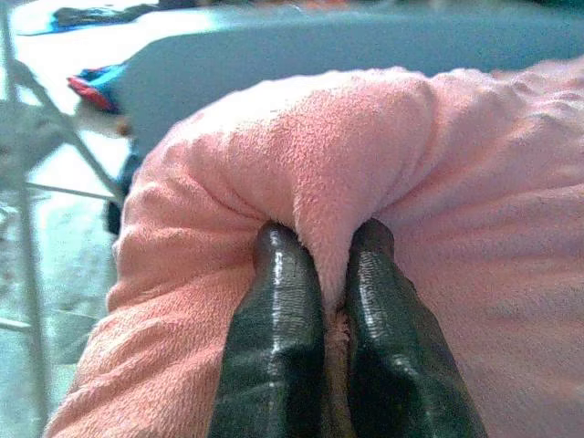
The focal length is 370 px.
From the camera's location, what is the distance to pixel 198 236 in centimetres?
10.8

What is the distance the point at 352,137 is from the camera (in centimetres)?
8.6

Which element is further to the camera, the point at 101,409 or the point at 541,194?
the point at 541,194

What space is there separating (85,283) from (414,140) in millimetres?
914

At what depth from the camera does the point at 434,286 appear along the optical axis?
0.100 m

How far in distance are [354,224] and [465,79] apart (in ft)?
0.306

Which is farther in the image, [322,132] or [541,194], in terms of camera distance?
[541,194]

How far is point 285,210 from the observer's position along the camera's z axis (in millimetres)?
84

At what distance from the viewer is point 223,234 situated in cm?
10.7

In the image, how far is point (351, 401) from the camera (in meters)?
0.063

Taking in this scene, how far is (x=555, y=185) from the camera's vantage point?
115mm

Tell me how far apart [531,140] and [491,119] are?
0.56 inches

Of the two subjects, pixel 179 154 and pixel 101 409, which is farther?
pixel 179 154

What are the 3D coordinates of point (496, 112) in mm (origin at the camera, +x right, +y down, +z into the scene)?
(67, -36, 122)

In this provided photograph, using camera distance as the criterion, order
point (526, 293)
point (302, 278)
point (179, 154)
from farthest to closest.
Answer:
point (179, 154) → point (526, 293) → point (302, 278)

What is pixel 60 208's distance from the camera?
978mm

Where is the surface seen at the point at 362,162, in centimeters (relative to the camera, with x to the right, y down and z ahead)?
(1.5, -1.3, 8.4)

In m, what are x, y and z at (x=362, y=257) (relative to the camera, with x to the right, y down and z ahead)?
(0.013, 0.007, 0.071)

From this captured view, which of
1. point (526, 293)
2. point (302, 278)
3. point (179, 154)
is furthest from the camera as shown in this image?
point (179, 154)

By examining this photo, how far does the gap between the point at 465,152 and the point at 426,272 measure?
39 mm

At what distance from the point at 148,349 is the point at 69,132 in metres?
0.648

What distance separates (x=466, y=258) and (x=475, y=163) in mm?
30

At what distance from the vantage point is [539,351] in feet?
0.278
